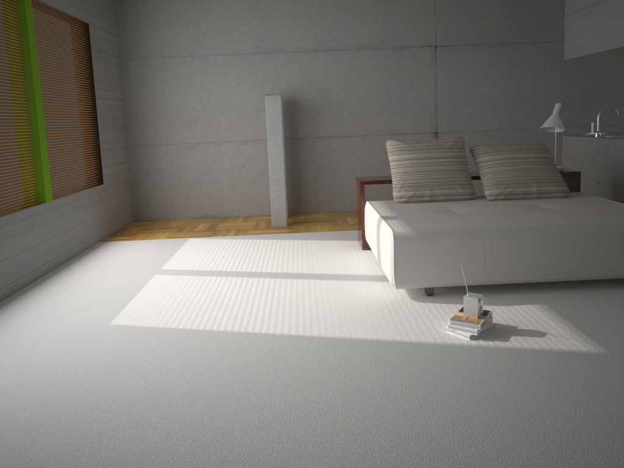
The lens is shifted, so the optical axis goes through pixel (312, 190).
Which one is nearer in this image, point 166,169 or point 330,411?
point 330,411

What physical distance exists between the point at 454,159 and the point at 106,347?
11.6 ft

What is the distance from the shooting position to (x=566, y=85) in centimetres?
775

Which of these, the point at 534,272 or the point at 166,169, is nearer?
the point at 534,272

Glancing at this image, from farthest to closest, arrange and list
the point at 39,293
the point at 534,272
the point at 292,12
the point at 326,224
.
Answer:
the point at 292,12
the point at 326,224
the point at 39,293
the point at 534,272

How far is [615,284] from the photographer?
4119 millimetres

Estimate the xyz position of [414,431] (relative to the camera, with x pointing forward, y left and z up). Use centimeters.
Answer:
(232, -44, -103)

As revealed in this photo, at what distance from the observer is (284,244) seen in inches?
234

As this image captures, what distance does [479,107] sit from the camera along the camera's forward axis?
7757mm

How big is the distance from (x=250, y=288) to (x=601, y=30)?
477 centimetres

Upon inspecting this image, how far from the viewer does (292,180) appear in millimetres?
7829

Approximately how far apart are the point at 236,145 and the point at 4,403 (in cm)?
535

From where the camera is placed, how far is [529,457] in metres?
2.10

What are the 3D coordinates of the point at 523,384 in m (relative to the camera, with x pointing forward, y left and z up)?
(2.68, -1.05, -0.96)

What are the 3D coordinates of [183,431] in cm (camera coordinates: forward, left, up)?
(239, 57, -107)

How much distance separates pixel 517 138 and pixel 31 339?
263 inches

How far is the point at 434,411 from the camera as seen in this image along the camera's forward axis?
2462mm

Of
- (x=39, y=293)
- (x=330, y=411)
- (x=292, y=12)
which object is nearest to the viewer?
(x=330, y=411)

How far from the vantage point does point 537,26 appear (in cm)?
763

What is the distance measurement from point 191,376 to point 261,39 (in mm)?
5611

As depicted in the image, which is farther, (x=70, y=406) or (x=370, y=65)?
(x=370, y=65)

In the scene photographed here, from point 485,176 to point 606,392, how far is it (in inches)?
113

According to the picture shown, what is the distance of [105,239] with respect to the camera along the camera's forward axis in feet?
21.8
